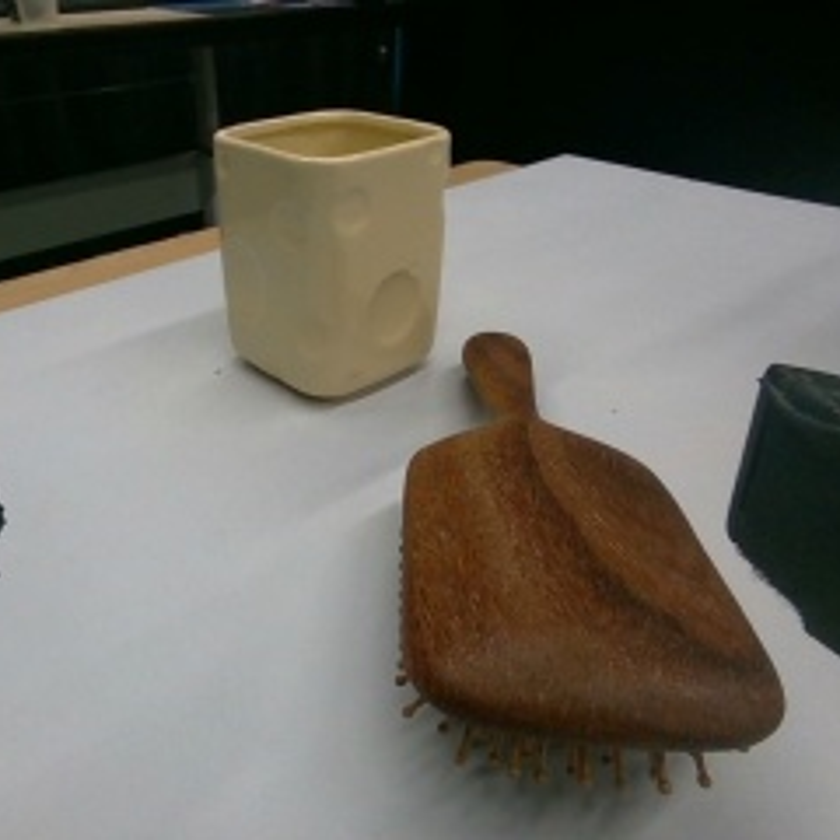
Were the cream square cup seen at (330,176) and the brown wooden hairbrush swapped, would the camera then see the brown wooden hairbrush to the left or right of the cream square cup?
left
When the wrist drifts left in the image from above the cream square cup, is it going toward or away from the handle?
away from
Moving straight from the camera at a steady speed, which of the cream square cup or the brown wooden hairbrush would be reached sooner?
the brown wooden hairbrush
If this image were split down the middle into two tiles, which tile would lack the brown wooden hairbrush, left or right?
left
